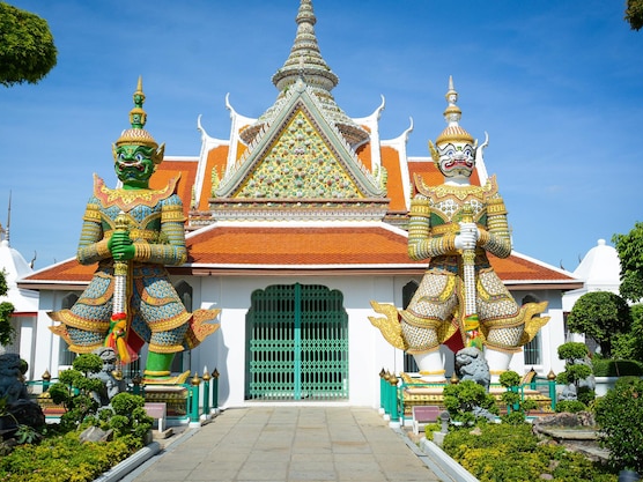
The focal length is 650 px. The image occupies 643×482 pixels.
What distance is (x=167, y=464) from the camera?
8151mm

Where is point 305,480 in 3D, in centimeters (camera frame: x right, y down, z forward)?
(-17, 267, 721)

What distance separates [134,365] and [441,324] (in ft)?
25.3

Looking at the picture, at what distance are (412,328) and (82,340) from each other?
235 inches

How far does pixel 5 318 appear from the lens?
1471 cm

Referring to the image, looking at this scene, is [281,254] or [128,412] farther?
[281,254]

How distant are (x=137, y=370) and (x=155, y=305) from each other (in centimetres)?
406

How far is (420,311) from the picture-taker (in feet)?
37.9

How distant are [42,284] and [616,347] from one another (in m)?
14.0

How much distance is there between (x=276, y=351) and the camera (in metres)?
14.4

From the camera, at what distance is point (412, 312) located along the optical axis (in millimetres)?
11643

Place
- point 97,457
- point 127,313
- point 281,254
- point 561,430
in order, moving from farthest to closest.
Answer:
point 281,254 → point 127,313 → point 561,430 → point 97,457

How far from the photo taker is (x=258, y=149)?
1608cm

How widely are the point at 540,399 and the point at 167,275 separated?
7.22m

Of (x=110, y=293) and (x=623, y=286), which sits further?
(x=623, y=286)

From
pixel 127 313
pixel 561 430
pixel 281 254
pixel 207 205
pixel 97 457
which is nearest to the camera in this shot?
pixel 97 457

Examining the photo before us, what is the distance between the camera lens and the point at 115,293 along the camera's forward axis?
37.4 ft

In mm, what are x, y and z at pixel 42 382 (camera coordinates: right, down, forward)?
(-5419, 2736, 12489)

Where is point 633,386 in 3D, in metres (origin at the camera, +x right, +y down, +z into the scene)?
(3.12, 1.46, 6.51)

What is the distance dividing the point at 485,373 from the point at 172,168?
15061mm

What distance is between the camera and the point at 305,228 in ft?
51.8

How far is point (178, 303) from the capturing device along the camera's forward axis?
1210cm

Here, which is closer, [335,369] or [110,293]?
[110,293]
